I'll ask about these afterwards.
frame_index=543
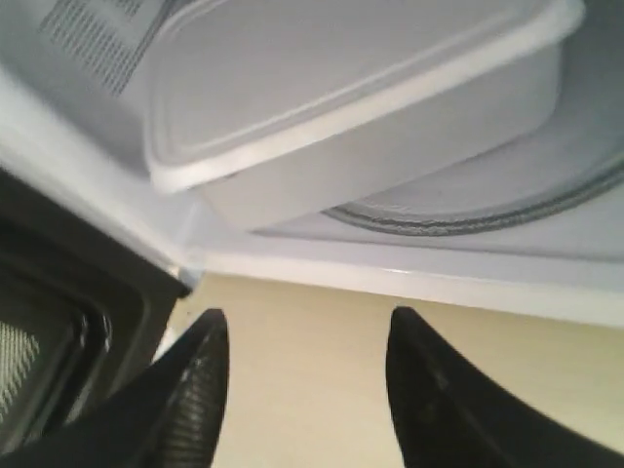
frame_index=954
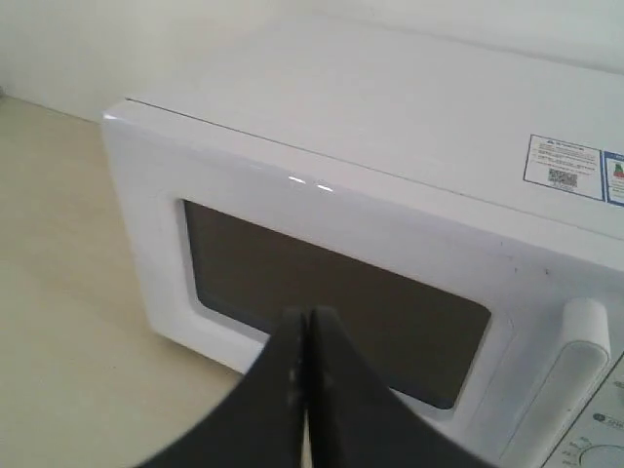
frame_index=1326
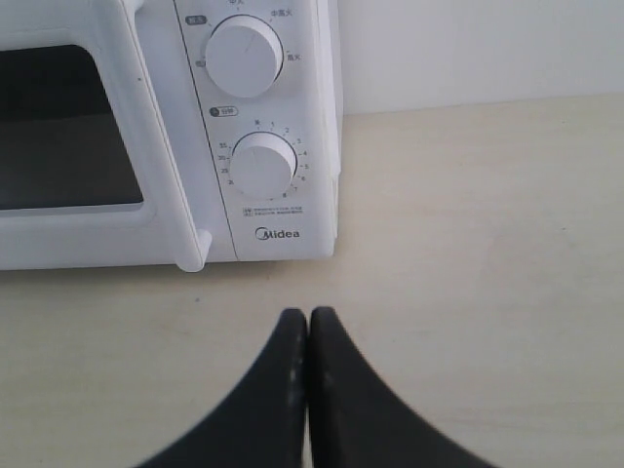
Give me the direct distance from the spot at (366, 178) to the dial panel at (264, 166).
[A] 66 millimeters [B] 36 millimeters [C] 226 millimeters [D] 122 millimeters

C

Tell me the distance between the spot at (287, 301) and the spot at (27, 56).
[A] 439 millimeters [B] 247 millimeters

B

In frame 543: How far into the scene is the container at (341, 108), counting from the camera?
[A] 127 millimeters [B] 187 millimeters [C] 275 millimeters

B

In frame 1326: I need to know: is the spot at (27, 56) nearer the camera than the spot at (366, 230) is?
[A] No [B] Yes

B

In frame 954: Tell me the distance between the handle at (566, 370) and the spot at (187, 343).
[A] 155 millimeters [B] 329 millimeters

B

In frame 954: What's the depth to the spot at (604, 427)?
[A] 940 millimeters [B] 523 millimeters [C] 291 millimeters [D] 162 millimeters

C

